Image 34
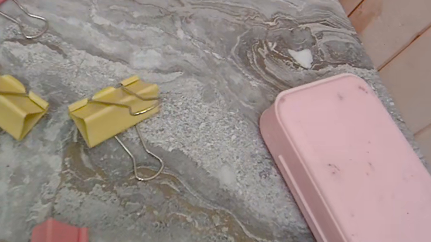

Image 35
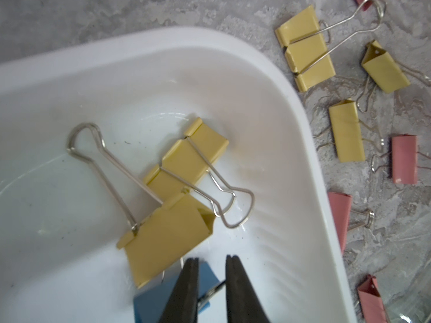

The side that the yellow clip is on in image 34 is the left.
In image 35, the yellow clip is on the right.
